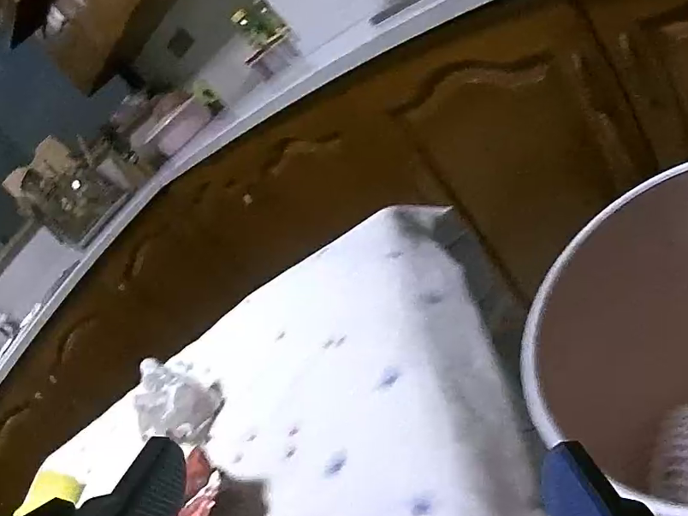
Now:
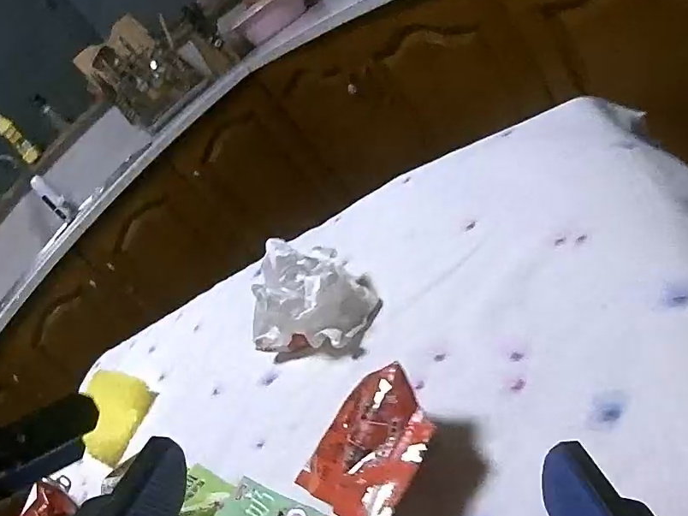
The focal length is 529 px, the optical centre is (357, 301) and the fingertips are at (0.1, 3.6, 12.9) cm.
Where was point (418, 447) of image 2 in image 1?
[210, 499]
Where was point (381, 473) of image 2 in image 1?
[191, 515]
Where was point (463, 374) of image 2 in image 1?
[262, 448]
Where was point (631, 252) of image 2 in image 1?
[371, 346]
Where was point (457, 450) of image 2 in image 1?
[252, 499]
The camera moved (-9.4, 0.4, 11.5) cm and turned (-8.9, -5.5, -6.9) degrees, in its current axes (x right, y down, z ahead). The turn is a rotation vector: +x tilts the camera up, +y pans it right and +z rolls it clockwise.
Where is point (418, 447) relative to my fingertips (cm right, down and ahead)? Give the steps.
In image 1: (210, 499)
Lens distortion: too large to triangulate
Depth ≈ 20.2 cm
Right of the camera = (x − centre x) × depth ÷ focal length = (418 − 357) × 20.2 ÷ 529 = 2.3 cm
Down from the camera = (y − centre y) × depth ÷ focal length = (447 − 301) × 20.2 ÷ 529 = 5.6 cm
From the fingertips = (right, down, depth) − fingertips = (2.3, 5.6, 20.2) − (0.1, 3.6, 12.9) = (2.2, 2.0, 7.3) cm
Between the fingers? no
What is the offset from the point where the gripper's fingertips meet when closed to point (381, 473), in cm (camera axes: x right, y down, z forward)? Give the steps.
In image 1: (191, 515)
Lens distortion: too large to triangulate
Depth ≈ 20.7 cm
Right of the camera ≈ 1.0 cm
Down from the camera ≈ 7.0 cm
From the fingertips = (right, down, depth) − fingertips = (1.0, 7.0, 20.7) − (0.1, 3.6, 12.9) = (0.9, 3.4, 7.8) cm
Between the fingers? no
